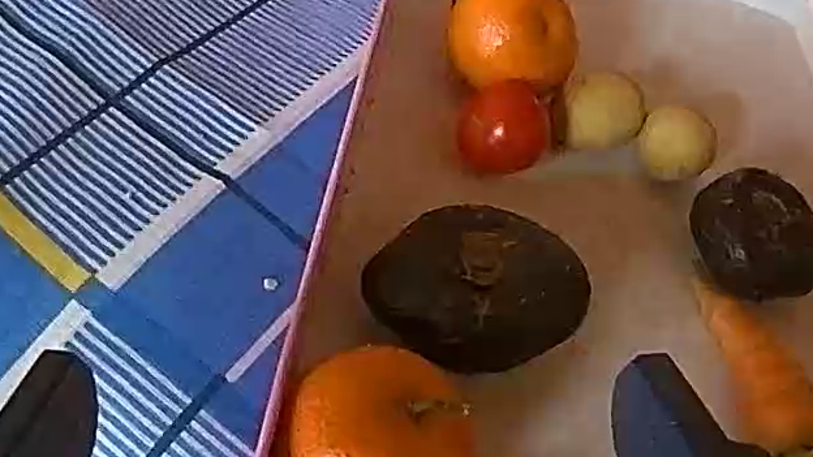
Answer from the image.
Considering only the vertical axis of the image, is the small carrot down or up from the red tomato at (503, 128)? Answer: Down.
Would a person carrying the small carrot over to the red tomato at (503, 128) have to move it toward the right or the left side of the photo? Answer: Left.
Do you think the red tomato at (503, 128) is too wide for the gripper fingers if they open to 6.7 cm? Yes or no? Answer: No.
